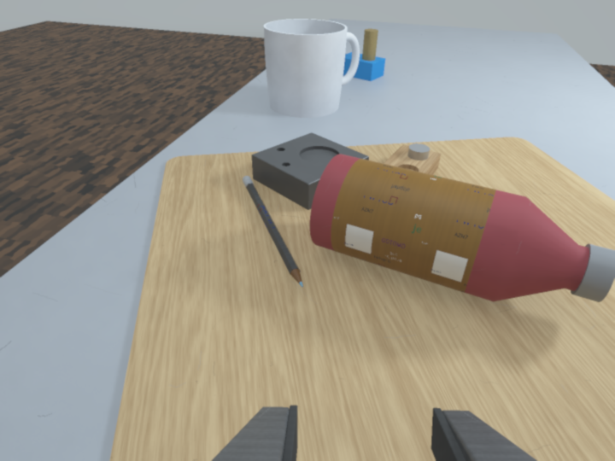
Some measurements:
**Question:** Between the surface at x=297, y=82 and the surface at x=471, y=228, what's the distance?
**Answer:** 327mm

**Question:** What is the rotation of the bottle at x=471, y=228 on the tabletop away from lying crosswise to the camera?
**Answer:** 27 deg

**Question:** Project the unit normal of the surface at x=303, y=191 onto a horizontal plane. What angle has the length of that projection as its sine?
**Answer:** 90 deg

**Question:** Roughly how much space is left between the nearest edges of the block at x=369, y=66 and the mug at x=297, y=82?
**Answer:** 77mm

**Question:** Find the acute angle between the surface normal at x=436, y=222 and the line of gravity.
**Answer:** 50 deg

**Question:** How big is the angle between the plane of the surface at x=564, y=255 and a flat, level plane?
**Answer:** 49 deg

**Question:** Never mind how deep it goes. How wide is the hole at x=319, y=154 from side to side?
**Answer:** 36mm

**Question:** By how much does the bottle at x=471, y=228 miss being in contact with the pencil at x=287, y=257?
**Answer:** 17mm

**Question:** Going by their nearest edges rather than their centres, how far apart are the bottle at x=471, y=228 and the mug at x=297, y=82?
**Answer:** 221mm

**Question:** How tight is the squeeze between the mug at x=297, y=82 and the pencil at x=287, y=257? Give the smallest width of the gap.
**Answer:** 172mm

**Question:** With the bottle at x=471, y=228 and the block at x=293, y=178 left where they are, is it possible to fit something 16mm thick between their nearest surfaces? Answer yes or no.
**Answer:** yes

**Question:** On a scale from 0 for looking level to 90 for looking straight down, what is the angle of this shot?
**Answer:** 35 deg

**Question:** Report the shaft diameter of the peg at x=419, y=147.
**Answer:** 19mm

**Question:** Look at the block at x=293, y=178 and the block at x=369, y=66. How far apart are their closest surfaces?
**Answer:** 282mm

